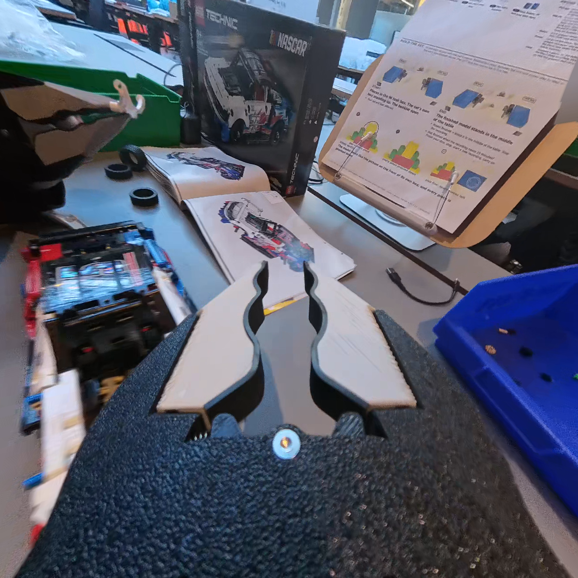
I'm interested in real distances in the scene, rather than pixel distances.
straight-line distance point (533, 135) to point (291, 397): 48.3 cm
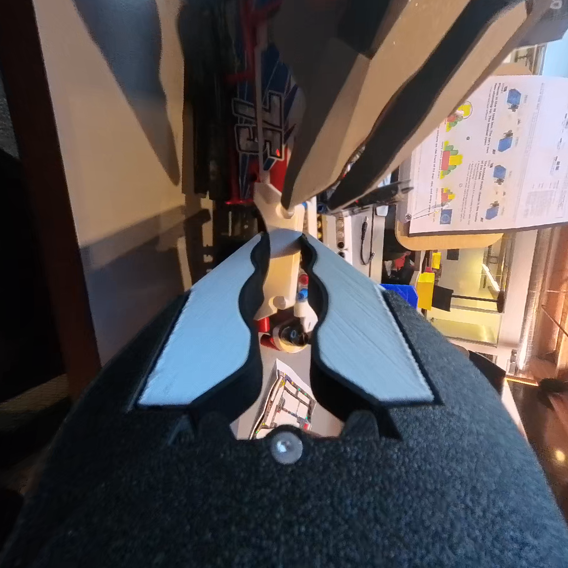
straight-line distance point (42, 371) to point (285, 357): 19.3 cm
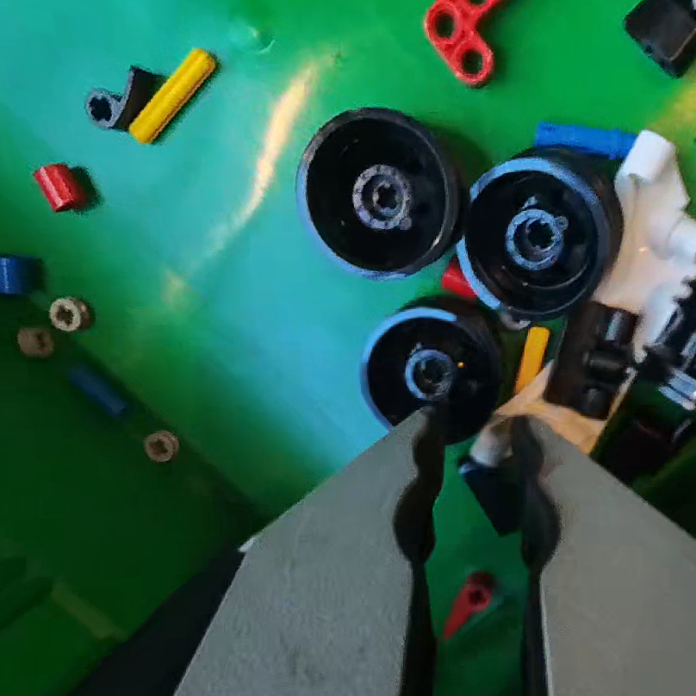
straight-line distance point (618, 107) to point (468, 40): 3.3 cm
